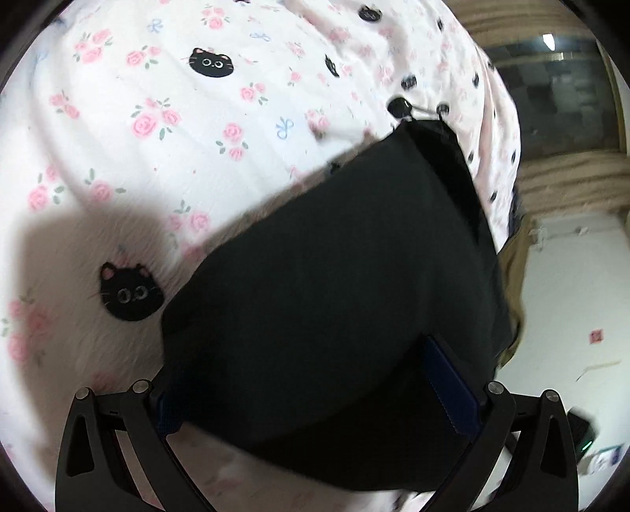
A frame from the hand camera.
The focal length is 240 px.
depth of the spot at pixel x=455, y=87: 31.0 cm
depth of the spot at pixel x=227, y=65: 10.4 cm
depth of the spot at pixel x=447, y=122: 36.6 cm
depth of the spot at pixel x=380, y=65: 25.5 cm
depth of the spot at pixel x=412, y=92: 31.1 cm
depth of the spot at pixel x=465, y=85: 30.4 cm
